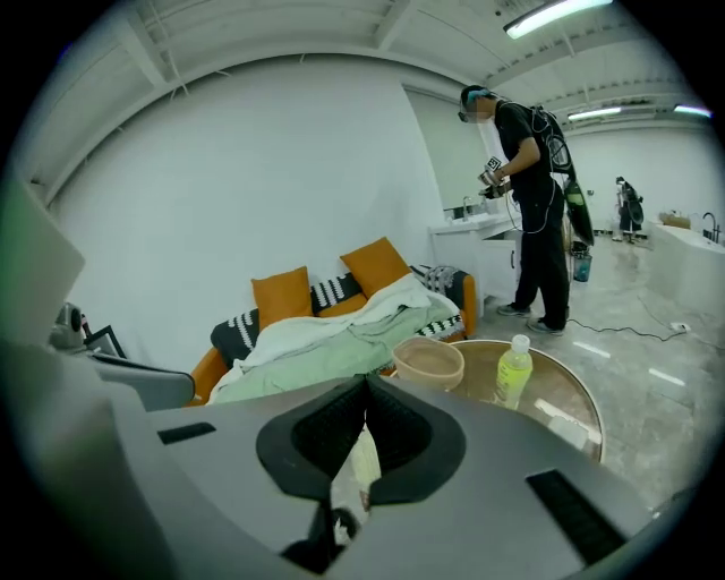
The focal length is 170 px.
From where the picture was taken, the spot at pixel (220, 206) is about 87.8 centimetres away.
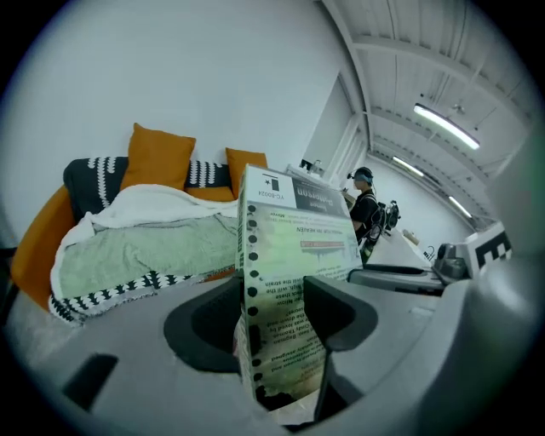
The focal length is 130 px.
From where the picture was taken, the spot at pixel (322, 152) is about 230.5 centimetres away.
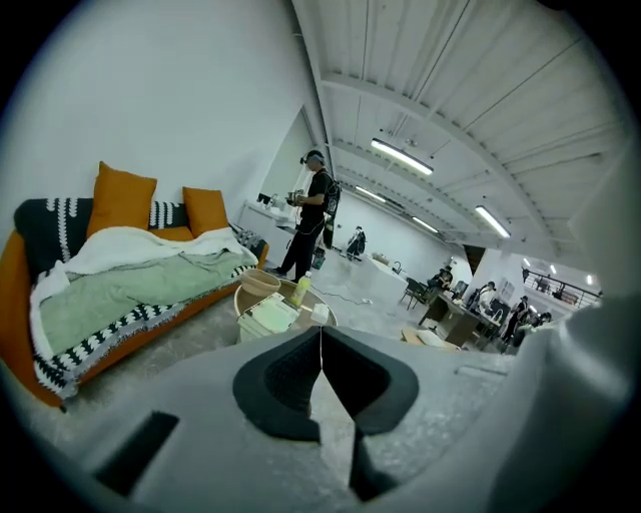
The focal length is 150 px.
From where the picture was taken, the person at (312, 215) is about 163.4 centimetres away.
